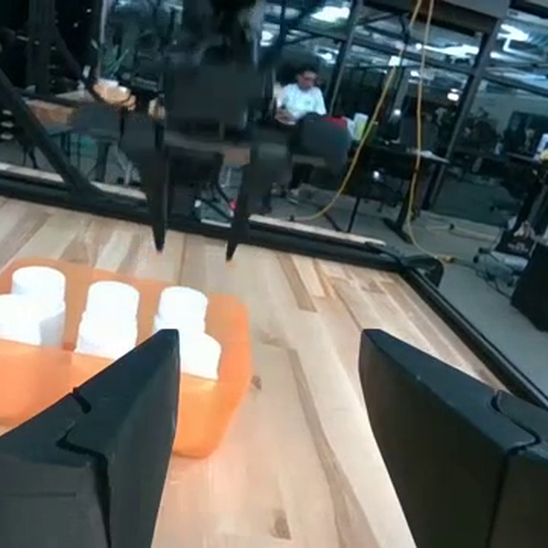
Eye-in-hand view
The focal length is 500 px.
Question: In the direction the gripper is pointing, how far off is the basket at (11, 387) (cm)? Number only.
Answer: 15.8

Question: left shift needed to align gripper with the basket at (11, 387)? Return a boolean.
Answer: true

